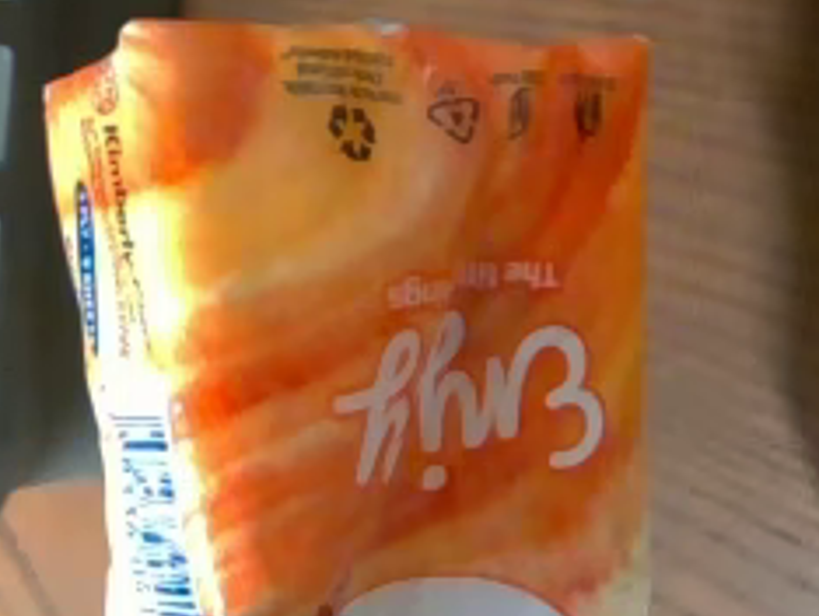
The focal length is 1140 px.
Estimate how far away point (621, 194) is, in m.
0.10
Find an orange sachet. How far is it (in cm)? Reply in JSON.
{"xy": [355, 190], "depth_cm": 8.6}
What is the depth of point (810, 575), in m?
0.14
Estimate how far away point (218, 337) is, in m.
0.08
